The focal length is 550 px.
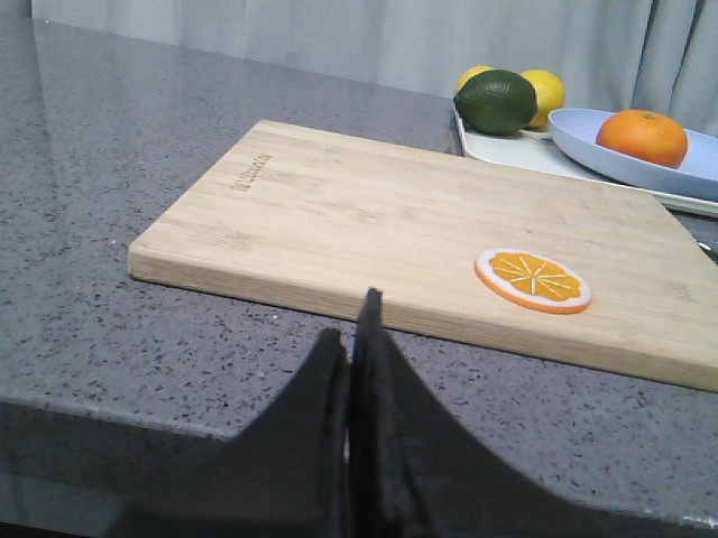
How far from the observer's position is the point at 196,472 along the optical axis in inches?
2.55

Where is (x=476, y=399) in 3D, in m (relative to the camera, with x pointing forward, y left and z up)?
(0.222, -0.047, -0.063)

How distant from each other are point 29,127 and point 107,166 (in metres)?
0.092

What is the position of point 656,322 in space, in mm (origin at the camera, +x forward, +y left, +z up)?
(270, -144, -38)

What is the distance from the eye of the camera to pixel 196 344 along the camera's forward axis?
224 mm

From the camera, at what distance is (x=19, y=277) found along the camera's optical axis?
245 millimetres

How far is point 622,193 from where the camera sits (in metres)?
0.441

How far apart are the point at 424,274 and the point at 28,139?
11.69 inches

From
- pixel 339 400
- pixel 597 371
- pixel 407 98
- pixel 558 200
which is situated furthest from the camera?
pixel 407 98

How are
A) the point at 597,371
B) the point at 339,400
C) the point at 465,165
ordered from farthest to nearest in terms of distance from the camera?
the point at 465,165 → the point at 597,371 → the point at 339,400

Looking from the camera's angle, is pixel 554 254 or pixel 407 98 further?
pixel 407 98

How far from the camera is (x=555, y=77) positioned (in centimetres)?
63.6

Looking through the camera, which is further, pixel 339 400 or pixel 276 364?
pixel 276 364

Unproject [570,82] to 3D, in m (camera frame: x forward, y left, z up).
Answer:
(0.746, -0.283, 0.218)

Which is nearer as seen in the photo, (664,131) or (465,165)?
(465,165)

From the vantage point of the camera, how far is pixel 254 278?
250 millimetres

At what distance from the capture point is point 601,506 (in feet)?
0.612

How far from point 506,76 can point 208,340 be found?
0.456 meters

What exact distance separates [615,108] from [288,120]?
1.519 feet

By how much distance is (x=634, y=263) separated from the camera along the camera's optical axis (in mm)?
324

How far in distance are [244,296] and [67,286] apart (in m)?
0.076

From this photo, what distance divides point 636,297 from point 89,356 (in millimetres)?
259

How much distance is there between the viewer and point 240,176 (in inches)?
13.57
